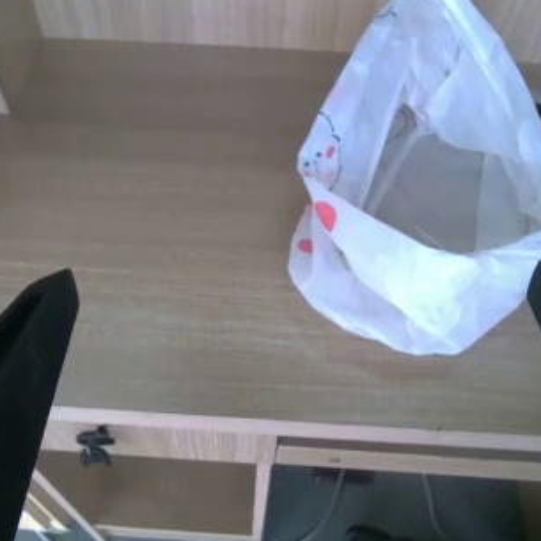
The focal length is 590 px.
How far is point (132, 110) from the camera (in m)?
0.625
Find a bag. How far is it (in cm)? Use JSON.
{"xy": [437, 217], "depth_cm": 54.3}
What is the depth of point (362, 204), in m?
0.511
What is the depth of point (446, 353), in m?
0.438
